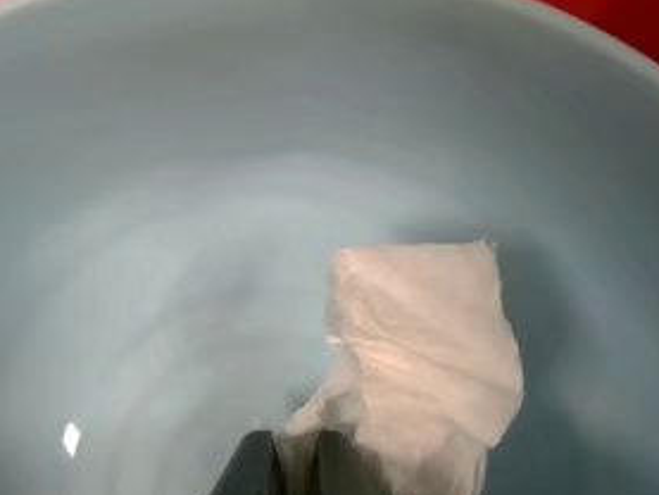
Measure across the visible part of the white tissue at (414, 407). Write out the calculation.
Physical size ≈ 2.5 cm
Edges: (327, 380), (499, 434)
Apparent size = sqrt((499 - 327)^2 + (434 - 380)^2) = 180 px
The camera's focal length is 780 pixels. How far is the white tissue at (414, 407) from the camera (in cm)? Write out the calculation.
Depth = focal length * physical size / apparent size = 780 * 2.5 / 180 = 10.8 cm
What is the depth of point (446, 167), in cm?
9.6
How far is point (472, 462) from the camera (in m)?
0.105
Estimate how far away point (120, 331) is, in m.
0.112
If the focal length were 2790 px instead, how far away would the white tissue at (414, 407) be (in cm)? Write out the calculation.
Depth = focal length * physical size / apparent size = 2790 * 2.5 / 180 = 38.8 cm
